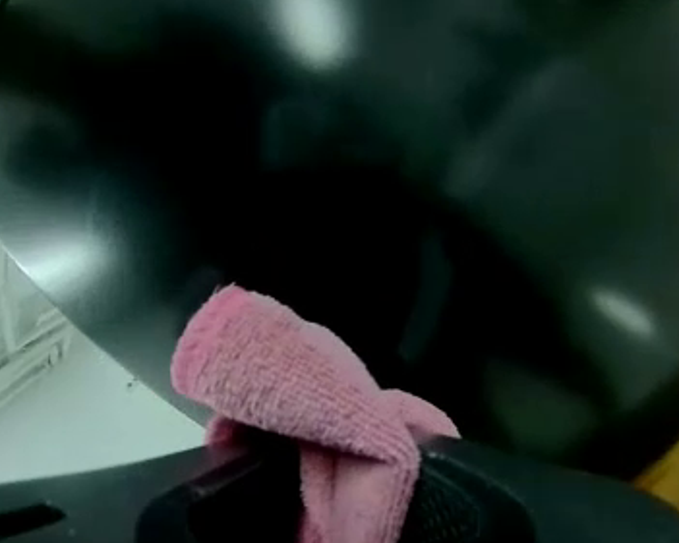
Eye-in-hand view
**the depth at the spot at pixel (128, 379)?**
2762 millimetres

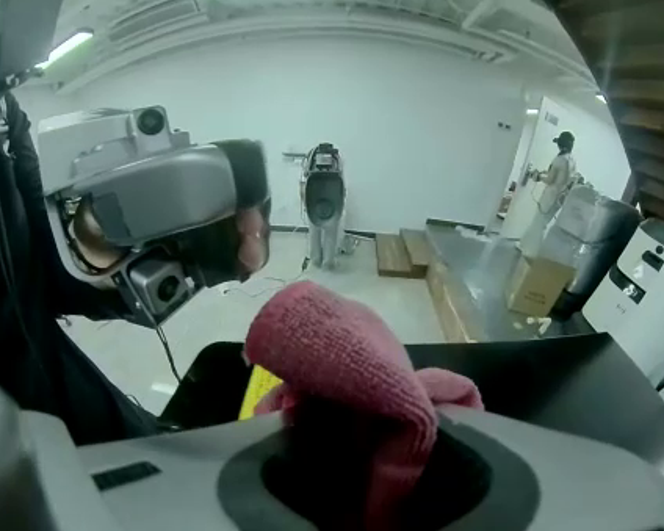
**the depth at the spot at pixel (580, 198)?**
1249 millimetres

